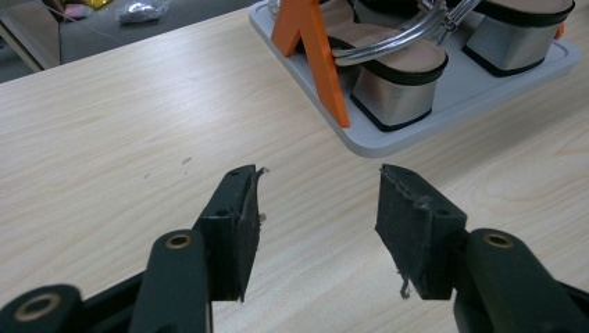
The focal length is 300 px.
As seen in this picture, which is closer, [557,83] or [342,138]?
[342,138]

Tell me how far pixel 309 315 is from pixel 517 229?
0.15 meters

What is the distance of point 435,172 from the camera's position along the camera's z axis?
223mm

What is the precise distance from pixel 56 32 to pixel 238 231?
2.14m

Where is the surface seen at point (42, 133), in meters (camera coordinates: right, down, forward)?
(-0.233, -0.030, 0.276)

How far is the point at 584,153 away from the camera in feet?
0.74

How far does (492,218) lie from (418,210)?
0.527 feet

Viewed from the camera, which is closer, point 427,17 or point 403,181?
point 403,181

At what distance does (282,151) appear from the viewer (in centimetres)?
24.4

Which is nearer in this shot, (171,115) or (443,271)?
(443,271)

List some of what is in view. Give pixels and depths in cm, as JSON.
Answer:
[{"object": "rack", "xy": [417, 131], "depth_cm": 23.2}]

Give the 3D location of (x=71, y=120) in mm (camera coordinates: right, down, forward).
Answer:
(-212, -44, 284)

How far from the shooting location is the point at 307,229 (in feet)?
0.67

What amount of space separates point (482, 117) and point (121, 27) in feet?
6.42

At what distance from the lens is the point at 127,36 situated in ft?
5.28

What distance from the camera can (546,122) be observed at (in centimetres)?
24.4

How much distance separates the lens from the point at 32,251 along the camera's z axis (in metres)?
0.21

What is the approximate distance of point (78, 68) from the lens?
332mm
